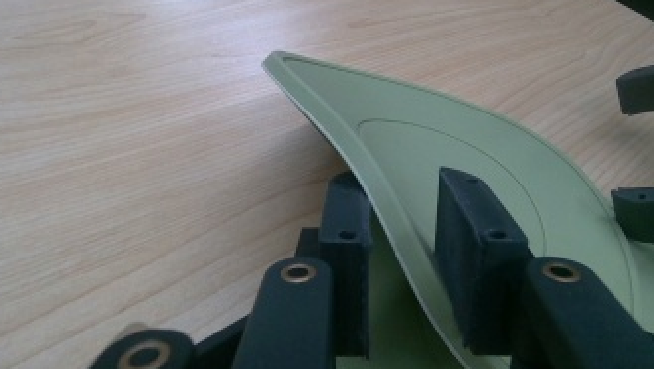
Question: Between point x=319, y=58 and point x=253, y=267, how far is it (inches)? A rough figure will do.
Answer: 5 inches

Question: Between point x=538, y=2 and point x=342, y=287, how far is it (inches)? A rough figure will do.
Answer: 14 inches

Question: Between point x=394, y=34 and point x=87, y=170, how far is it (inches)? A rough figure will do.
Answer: 8 inches

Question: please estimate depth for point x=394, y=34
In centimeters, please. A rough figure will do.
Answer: 27 centimeters

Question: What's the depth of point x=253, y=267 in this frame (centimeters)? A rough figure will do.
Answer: 15 centimeters

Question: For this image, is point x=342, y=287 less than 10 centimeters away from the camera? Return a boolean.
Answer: true

